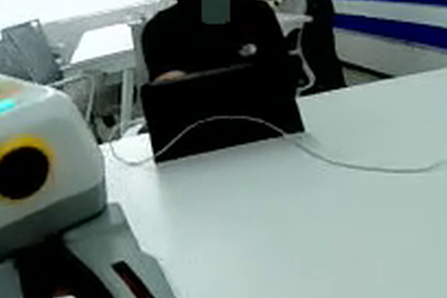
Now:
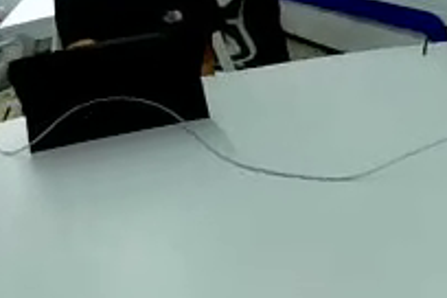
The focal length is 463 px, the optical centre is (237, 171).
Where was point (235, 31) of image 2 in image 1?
[299, 61]
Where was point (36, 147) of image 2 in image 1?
[159, 159]
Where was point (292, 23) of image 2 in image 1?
[346, 51]
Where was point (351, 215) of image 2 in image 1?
[430, 194]
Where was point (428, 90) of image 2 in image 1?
out of view
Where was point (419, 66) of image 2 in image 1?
out of view
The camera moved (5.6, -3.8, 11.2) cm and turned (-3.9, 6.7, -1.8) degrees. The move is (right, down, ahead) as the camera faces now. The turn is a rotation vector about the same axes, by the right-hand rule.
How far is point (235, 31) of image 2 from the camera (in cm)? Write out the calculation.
In image 1: (299, 61)
Lens distortion: too large to triangulate
Depth ≈ 221.8 cm
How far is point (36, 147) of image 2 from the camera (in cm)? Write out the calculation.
In image 1: (159, 159)
Lens distortion: too large to triangulate
Depth ≈ 52.4 cm
